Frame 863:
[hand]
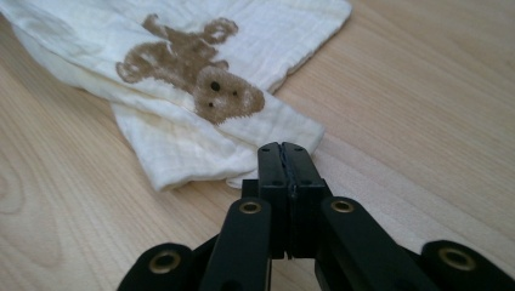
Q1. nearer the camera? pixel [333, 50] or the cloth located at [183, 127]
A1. cloth located at [183, 127]

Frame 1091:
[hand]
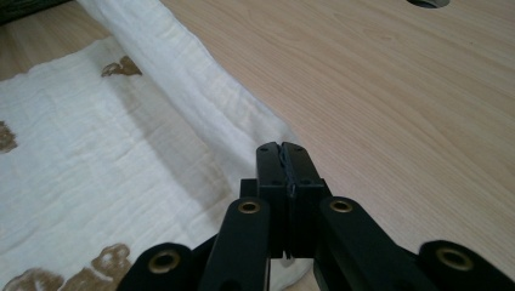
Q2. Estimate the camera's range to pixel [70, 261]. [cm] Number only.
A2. 15.2

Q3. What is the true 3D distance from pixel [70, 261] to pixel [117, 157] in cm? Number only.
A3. 6.9

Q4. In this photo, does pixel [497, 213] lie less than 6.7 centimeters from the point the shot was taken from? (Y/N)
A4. N

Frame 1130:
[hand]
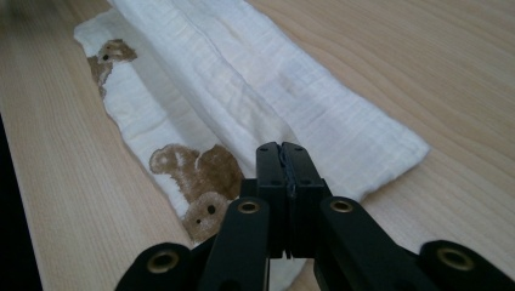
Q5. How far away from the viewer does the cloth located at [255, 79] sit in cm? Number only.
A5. 19.7

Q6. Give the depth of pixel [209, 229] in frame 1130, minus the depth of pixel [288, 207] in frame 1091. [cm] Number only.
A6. 6.5

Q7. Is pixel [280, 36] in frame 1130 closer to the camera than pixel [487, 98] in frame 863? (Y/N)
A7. N

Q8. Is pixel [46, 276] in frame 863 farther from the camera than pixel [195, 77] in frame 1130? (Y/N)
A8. N

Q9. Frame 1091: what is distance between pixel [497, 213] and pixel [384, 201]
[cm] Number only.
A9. 6.7

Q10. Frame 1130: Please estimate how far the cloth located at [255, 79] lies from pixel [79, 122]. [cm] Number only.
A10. 13.1

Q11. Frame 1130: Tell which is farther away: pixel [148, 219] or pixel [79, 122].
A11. pixel [79, 122]

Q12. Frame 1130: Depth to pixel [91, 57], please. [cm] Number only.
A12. 22.6

